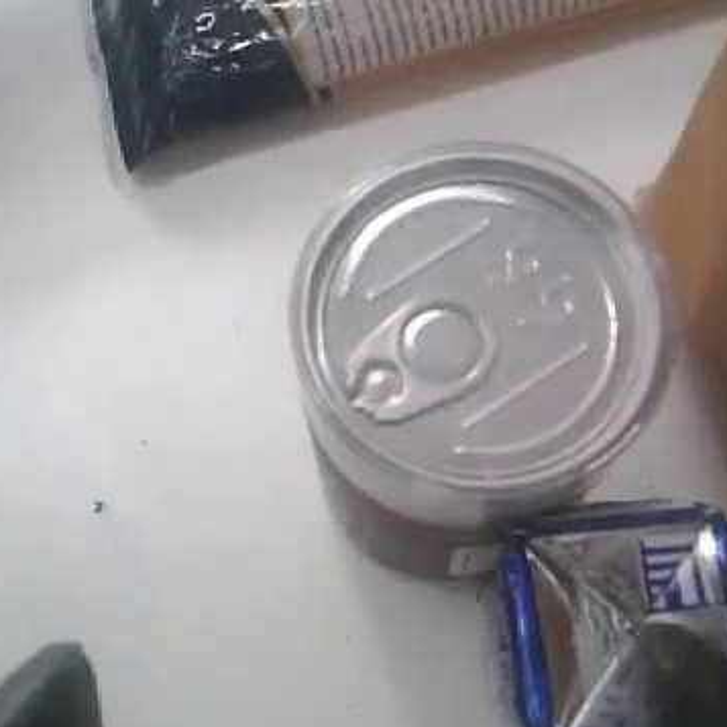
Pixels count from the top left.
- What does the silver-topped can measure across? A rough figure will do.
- 8 centimeters, roughly.
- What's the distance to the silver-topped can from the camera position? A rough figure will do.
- The depth is 20 centimeters.
